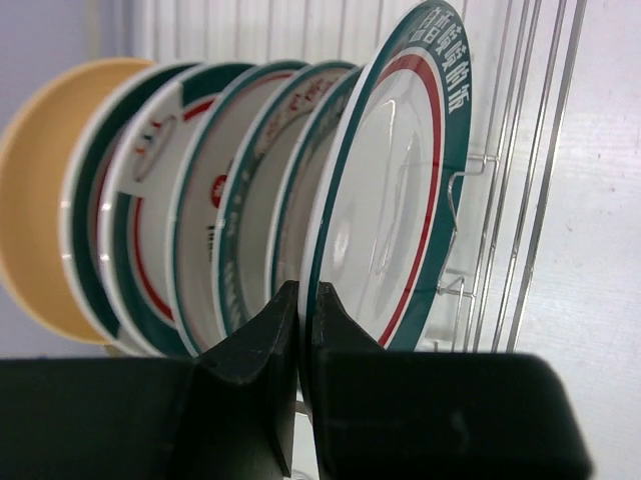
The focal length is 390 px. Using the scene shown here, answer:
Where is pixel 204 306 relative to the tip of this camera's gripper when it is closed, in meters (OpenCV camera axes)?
(-0.055, 0.015, 0.050)

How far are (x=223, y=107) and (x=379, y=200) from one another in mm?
89

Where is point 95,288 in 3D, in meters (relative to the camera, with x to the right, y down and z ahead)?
(-0.115, 0.022, 0.197)

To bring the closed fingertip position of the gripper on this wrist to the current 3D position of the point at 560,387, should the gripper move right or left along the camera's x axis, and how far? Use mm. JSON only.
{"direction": "right", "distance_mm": 26}

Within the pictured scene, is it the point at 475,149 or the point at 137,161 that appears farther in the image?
the point at 475,149

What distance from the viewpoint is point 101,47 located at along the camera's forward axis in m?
0.37

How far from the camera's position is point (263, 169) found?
188mm

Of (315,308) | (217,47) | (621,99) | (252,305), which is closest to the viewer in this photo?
(315,308)

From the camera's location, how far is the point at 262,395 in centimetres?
6.2

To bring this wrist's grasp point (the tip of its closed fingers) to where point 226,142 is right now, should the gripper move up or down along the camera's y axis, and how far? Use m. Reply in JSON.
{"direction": "up", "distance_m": 0.067}

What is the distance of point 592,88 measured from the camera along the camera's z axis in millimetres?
279

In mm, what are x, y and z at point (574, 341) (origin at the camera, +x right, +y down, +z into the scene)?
(205, 79, 316)

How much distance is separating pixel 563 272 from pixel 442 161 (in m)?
0.15

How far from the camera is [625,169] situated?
0.929ft

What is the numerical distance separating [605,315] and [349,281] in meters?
0.24

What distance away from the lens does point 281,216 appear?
0.16 m

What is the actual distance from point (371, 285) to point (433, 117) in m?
0.10

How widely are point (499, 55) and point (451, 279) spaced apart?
179 millimetres

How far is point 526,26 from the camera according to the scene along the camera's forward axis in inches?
11.14

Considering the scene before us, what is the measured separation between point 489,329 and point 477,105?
0.18 metres

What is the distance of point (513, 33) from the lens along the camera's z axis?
28.6cm

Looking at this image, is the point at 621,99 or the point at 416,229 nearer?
the point at 416,229

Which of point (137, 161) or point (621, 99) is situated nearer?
point (137, 161)

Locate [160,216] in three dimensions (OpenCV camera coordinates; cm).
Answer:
(-8.8, -1.6, 21.1)

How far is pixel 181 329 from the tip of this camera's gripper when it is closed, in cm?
6.9

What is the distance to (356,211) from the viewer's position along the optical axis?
19.2 cm

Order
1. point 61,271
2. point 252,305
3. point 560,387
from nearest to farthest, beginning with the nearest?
point 560,387 → point 252,305 → point 61,271
